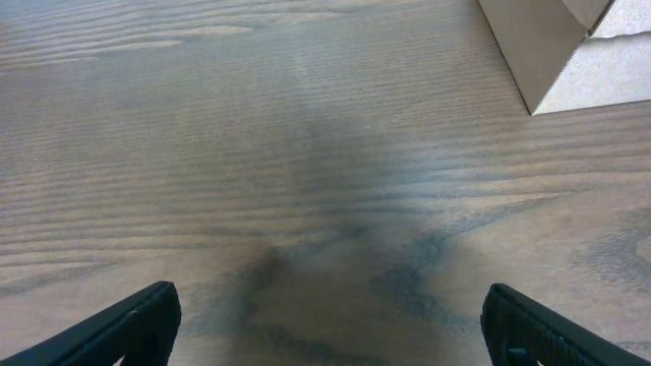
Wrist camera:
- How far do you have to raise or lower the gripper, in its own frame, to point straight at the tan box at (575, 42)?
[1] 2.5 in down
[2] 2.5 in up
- [2] 2.5 in up
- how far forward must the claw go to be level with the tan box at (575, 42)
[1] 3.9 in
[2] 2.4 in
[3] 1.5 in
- [1] 3.9 in
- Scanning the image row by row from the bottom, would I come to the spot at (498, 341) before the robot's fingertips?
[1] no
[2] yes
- [2] yes
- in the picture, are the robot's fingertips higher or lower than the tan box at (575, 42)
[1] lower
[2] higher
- [1] lower
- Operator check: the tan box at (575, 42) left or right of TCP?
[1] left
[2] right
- [2] right
